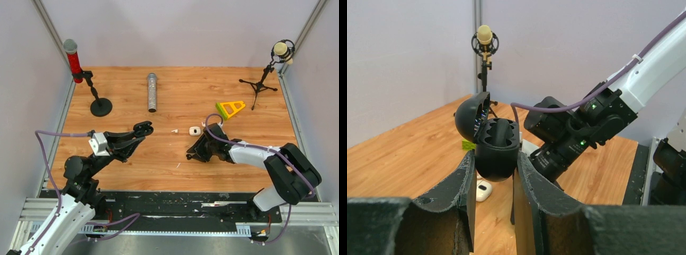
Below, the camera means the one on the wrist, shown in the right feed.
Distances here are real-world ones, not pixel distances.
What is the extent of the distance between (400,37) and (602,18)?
24.71 inches

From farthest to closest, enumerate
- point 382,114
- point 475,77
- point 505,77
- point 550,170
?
point 475,77 → point 505,77 → point 382,114 → point 550,170

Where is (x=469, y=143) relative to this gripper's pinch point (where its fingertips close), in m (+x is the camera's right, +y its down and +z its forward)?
(-0.125, 0.028, 0.507)

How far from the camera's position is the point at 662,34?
360 mm

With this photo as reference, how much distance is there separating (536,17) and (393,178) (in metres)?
0.701

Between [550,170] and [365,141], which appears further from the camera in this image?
[365,141]

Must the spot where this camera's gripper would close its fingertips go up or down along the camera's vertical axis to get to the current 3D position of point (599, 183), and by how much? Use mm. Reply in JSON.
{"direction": "down", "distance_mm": 119}

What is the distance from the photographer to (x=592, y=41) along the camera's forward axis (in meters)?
0.768

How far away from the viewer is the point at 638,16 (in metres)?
0.686

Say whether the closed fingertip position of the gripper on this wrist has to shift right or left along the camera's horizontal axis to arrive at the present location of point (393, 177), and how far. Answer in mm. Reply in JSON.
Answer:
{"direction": "left", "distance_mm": 292}

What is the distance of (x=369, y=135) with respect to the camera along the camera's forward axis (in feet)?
2.218

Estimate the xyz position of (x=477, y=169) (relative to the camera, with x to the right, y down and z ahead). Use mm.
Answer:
(-22, 23, 125)

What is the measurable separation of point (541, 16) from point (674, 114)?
0.538 metres

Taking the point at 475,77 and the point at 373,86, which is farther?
the point at 475,77

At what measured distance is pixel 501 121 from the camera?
128 mm

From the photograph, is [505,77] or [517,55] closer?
[517,55]

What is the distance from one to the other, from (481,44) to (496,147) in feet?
2.336

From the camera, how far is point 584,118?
0.391 metres

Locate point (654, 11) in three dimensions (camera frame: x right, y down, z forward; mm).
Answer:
(382, -322, 663)

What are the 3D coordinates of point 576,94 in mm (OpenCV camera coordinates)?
(220, -119, 859)

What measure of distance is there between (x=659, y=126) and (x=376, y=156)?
0.876 meters

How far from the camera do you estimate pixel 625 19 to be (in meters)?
0.702

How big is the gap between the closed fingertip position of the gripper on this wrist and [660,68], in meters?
0.324

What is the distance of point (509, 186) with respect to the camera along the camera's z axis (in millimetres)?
547

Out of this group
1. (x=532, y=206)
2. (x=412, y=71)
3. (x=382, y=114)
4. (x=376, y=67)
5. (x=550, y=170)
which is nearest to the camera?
(x=532, y=206)

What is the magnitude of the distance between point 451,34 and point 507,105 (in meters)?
0.349

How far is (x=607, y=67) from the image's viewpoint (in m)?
0.775
